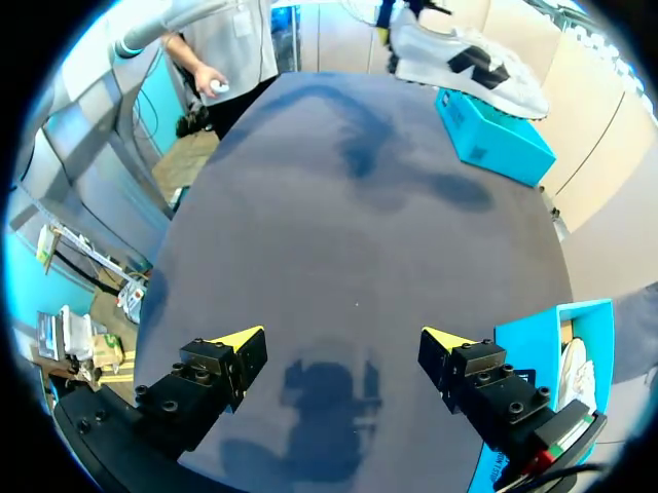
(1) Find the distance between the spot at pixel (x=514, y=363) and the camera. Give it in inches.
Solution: 8.4 inches.
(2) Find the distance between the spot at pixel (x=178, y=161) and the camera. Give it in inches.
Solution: 61.1 inches.
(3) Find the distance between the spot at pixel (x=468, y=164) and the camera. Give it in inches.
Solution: 18.2 inches.
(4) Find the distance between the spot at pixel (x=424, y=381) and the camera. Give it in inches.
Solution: 10.1 inches.
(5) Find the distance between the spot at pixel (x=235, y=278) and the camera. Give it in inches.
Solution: 12.3 inches.
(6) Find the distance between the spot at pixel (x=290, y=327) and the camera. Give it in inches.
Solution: 11.3 inches.
